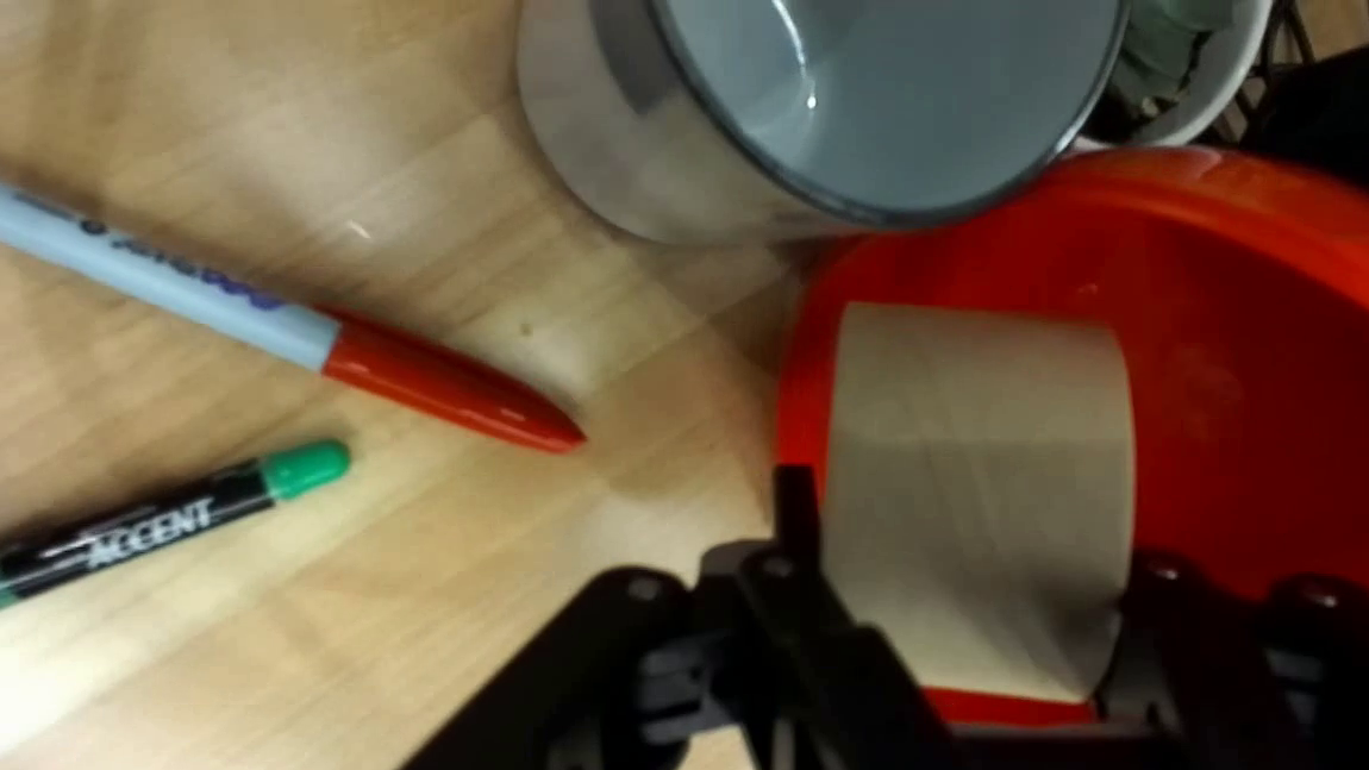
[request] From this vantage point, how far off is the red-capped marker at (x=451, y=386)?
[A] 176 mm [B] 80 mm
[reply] A
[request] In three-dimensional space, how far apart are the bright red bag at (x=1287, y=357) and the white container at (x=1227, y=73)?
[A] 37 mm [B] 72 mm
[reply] B
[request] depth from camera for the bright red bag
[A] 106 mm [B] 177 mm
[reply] B
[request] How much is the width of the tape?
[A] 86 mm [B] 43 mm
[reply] B
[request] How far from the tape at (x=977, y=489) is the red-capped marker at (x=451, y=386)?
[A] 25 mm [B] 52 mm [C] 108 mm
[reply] C
